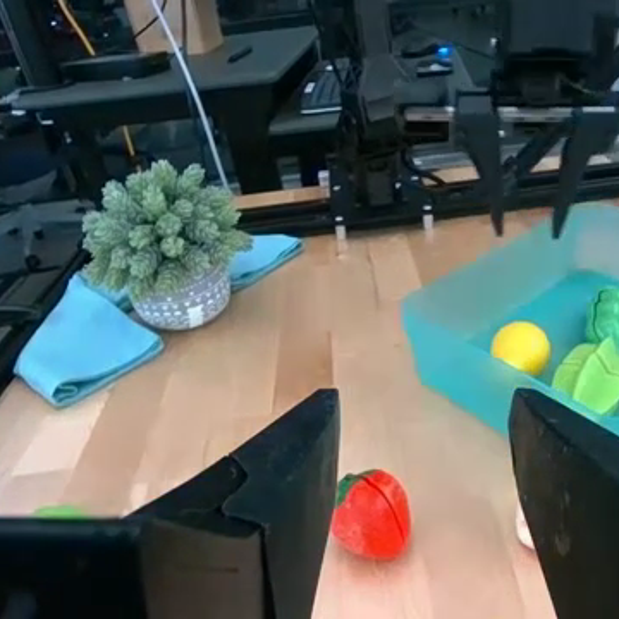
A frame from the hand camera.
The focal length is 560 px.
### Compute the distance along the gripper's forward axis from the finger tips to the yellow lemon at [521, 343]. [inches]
I'd say 11.0 inches.

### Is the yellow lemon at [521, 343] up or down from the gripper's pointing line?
You'd move down.

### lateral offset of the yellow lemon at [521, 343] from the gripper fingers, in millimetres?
Estimate: 99 millimetres to the right.

